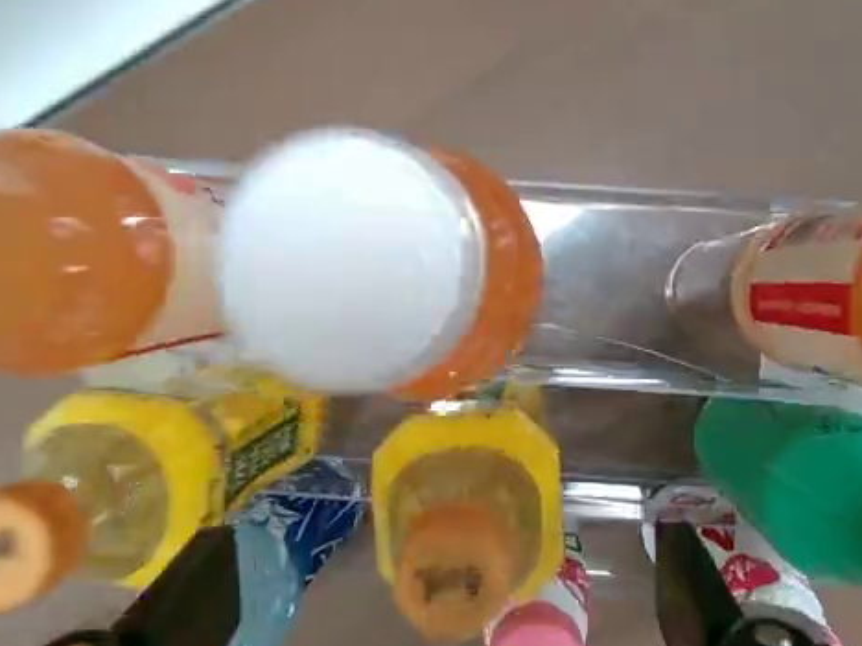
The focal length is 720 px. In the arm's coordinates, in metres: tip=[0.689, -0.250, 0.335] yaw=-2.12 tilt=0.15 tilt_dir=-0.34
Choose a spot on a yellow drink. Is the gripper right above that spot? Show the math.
Yellow drink: at (459, 523)
Where the gripper would land: (465, 484)
Offset right in the image ≈ 0.000 m
Offset up in the image ≈ -0.005 m
Image right, in the arm's axes = (cos(yaw), sin(yaw)) = (cos(-2.12), sin(-2.12)) = (-0.522, -0.853)
Image up, in the arm's axes = (-sin(yaw), cos(yaw)) = (0.853, -0.522)
Move = offset right * image right + offset up * image up = 0.000 * (-0.522, -0.853) + (-0.005) * (0.853, -0.522) = (-0.004, 0.003) m
Target = tip + move = (0.689, -0.250) + (-0.004, 0.003) = (0.685, -0.247) m
Length of the move = sqrt((-0.004)^2 + 0.003^2) = 0.005 m
Lined up (within 0.02 m)? 0.005 < 0.02, so yes
